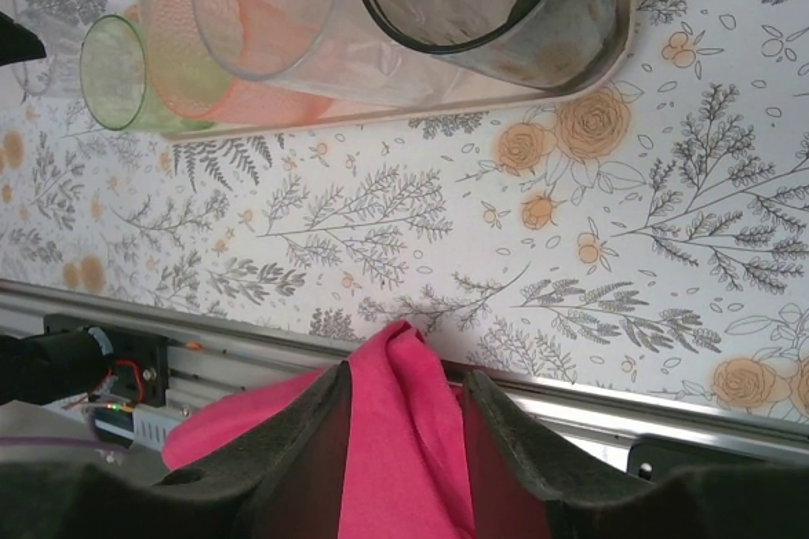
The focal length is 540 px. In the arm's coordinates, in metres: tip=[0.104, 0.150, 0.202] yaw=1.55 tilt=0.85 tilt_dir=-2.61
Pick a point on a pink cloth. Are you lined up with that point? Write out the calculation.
Pink cloth: pixel (396, 506)
Spot straight below the gripper: (580, 295)
Gap right in the image: about -0.088 m
Gap up in the image: about -0.131 m
Image right, in the arm's axes = (cos(yaw), sin(yaw)) = (cos(1.55), sin(1.55)) = (0.021, 1.000)
Image up, in the arm's axes = (-sin(yaw), cos(yaw)) = (-1.000, 0.021)
Move = gap right * image right + gap up * image up = -0.088 * (0.021, 1.000) + (-0.131) * (-1.000, 0.021) = (0.129, -0.091) m
Goal = tip + move = (0.104, 0.150) + (0.129, -0.091) = (0.233, 0.059) m
Distance to move = sqrt(0.129^2 + (-0.091)^2) = 0.158 m
Lined up (within 0.02 m)? 0.158 >= 0.02, so no
